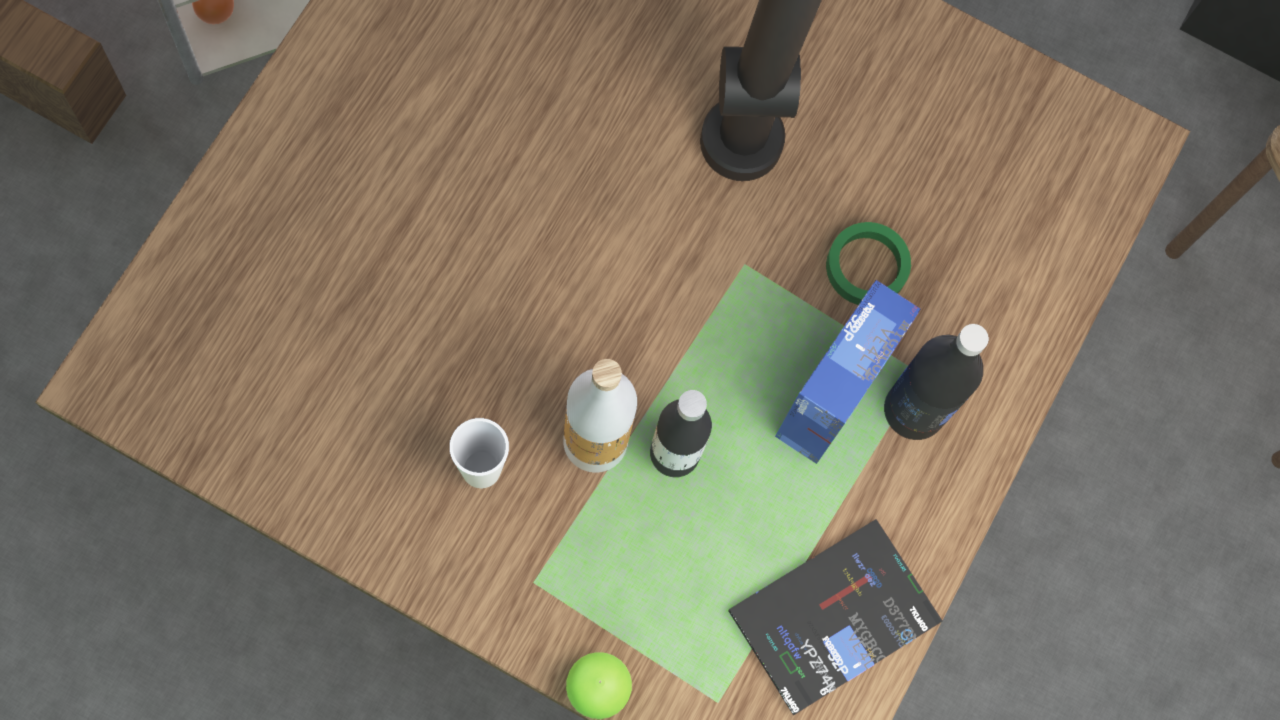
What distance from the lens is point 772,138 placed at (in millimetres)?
2276

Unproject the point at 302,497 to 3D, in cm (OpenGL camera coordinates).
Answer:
(-39.2, -16.0, -215.3)

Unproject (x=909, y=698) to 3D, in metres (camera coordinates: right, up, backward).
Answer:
(0.411, -0.516, -2.827)

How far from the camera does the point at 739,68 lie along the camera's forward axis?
207.3 cm

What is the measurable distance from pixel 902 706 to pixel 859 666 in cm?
73.7

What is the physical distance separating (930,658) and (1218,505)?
53.3 cm

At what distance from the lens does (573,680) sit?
2.059 metres

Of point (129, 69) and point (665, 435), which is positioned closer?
point (665, 435)

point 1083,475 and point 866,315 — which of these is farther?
point 1083,475

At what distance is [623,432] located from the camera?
79.88 inches

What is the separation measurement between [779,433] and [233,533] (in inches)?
40.67

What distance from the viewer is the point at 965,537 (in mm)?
2189

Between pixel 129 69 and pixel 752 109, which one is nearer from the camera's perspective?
pixel 752 109

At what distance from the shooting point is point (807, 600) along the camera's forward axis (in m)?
2.140

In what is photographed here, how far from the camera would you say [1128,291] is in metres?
3.032

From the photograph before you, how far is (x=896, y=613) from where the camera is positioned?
2.143 metres

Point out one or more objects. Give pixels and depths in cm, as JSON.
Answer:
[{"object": "bottle", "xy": [681, 435], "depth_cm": 203.0}]

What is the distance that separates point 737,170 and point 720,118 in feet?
0.230
